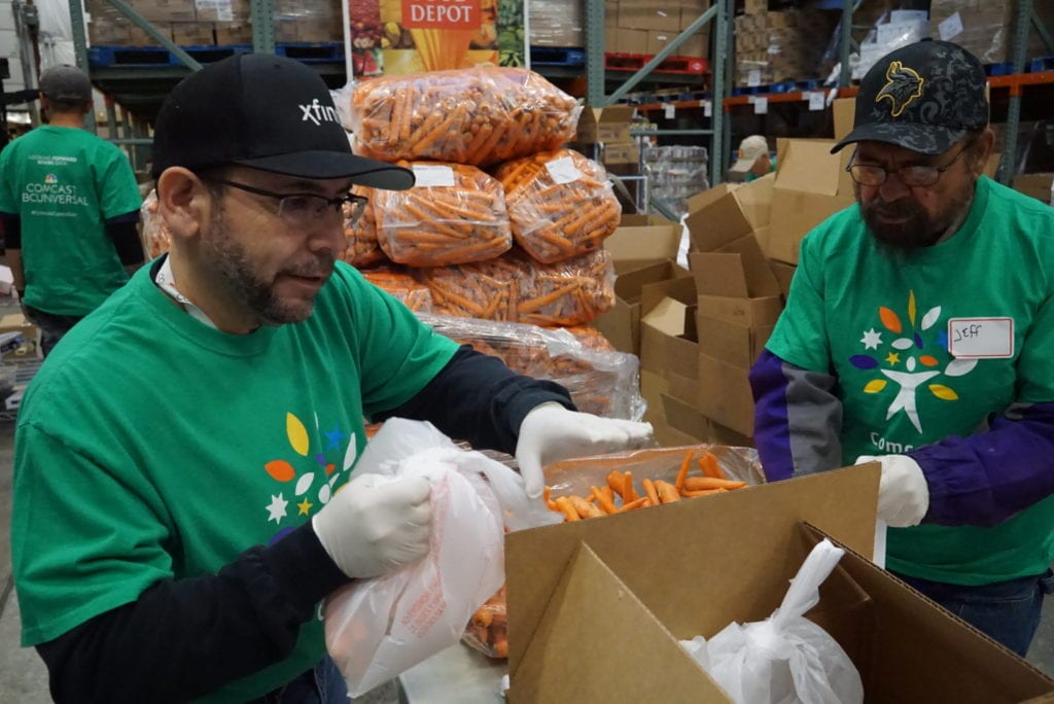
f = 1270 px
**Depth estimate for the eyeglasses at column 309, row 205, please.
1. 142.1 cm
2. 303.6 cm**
1.

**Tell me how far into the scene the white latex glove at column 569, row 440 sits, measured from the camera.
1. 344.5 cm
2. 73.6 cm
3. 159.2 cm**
3.

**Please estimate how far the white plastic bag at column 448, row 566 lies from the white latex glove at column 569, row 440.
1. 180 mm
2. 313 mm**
2.

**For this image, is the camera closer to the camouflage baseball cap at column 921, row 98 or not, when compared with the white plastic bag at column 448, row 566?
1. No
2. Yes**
1.

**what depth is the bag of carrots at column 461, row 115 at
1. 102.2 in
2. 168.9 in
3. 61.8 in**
1.

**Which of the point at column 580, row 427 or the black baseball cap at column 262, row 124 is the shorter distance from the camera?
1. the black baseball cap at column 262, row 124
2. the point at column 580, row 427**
1.

